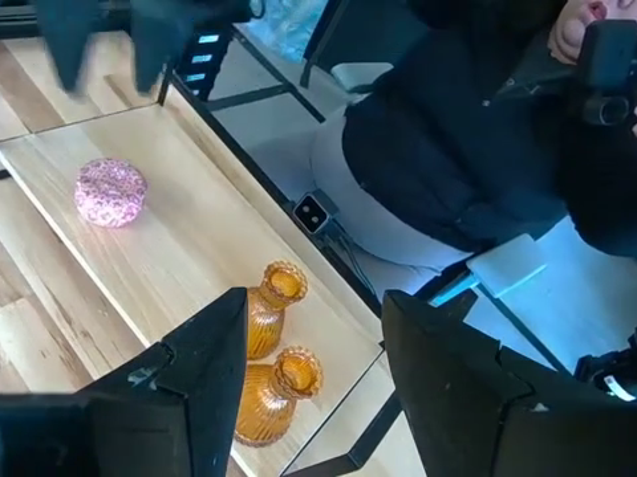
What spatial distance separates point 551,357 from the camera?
86.48 inches

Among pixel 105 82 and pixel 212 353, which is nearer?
pixel 212 353

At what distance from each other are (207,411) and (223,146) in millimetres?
581

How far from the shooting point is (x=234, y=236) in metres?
0.47

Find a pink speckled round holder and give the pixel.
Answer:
(110, 192)

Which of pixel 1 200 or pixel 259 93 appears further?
pixel 259 93

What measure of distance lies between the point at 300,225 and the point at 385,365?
0.689 feet

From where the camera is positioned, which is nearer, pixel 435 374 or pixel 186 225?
pixel 435 374

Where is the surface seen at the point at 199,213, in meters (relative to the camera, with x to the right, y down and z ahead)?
(-0.131, -0.027, 0.464)

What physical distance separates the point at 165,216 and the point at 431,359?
1.328ft

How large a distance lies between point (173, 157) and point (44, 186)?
146mm

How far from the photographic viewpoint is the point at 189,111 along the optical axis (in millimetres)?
612

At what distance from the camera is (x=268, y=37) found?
2647 mm

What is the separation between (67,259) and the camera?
1.343 ft

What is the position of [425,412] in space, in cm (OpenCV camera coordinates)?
(2.1, 3.4, 8.6)

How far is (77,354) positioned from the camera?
1.199ft

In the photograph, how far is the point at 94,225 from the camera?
0.40 metres

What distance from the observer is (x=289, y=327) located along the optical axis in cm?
43.7
